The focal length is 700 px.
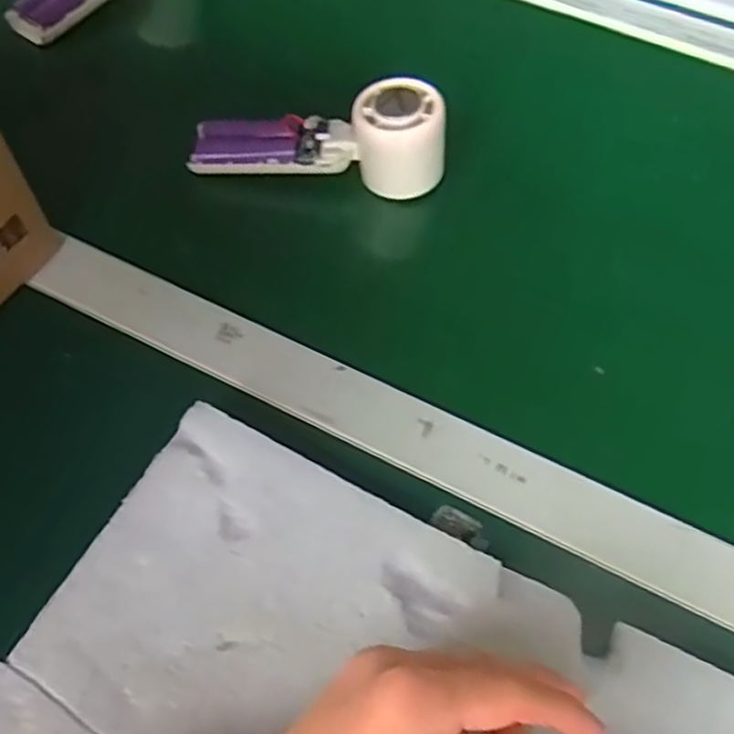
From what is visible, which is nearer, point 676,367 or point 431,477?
point 431,477

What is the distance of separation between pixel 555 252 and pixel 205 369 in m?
0.27

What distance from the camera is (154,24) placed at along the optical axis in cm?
60.4

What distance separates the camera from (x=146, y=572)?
0.32 m

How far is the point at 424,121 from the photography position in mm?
427

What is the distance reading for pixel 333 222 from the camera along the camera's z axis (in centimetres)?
48.6

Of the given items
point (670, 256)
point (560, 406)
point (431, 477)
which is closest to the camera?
point (431, 477)

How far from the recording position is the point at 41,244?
0.40 m

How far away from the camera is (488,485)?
0.36 metres

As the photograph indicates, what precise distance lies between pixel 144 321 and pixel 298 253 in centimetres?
11.7

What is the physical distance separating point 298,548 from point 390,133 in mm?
254

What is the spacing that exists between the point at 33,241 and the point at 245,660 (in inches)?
10.06

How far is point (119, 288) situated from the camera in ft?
1.36

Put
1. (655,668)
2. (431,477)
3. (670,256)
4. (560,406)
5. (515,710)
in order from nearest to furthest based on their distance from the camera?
(515,710) → (655,668) → (431,477) → (560,406) → (670,256)

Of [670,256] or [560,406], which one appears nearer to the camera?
[560,406]

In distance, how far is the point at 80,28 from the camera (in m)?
0.56

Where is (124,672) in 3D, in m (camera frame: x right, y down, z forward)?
(-0.101, 0.127, 0.292)

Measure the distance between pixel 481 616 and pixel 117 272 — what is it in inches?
11.16

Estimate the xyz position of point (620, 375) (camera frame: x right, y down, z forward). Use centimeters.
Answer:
(16.1, 0.6, 44.6)

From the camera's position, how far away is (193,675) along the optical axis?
296 mm

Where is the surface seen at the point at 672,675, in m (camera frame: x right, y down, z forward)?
(0.131, 0.132, 0.302)

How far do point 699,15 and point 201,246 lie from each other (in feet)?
1.55

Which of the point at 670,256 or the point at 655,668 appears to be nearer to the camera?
the point at 655,668
